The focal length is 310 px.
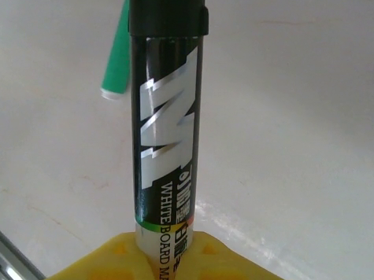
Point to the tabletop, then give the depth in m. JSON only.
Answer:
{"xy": [306, 111], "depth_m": 0.163}

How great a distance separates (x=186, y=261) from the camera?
7.4 centimetres

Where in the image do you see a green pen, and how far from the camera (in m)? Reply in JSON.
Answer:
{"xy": [116, 48], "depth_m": 0.188}

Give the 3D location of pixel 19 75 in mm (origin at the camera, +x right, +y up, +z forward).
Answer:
(-135, 53, 239)

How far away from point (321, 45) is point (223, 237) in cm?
11.8

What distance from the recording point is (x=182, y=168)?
70 millimetres

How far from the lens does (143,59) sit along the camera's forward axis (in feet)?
0.203

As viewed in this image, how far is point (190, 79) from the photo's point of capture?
2.53 inches

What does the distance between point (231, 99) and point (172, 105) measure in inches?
4.63

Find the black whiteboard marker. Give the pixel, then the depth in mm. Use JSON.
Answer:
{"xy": [165, 150], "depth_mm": 67}

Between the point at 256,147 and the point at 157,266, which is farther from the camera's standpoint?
the point at 256,147

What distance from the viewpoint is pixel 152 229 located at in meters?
0.074

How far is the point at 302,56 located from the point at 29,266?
0.270m

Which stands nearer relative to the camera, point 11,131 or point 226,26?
point 226,26

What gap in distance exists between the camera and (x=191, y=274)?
69 millimetres

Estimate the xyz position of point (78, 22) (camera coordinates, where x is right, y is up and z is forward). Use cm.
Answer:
(-7.6, 8.3, 21.2)

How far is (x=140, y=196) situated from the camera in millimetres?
73

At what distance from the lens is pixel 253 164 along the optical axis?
17.6 cm

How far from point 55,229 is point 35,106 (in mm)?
100

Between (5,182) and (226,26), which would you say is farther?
(5,182)
